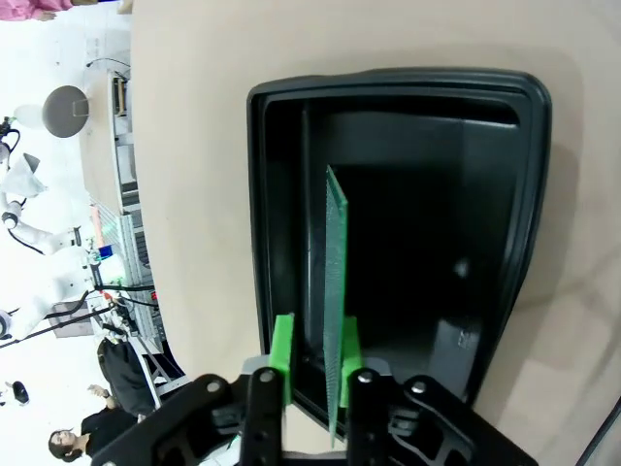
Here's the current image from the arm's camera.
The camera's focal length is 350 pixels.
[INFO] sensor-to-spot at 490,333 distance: 10.5 cm
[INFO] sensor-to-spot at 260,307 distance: 20.4 cm
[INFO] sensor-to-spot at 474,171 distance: 12.3 cm
